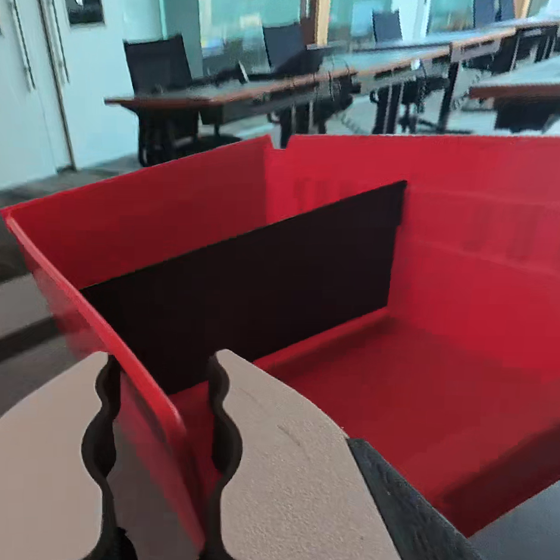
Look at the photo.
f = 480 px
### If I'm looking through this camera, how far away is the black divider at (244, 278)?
10.0 in

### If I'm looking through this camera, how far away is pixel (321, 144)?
14.0 in

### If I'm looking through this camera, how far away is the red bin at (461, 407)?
9.6 in

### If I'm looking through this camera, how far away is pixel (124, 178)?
13.1 in

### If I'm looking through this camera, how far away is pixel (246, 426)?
3.7 in

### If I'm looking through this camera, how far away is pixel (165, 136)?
100.9 in

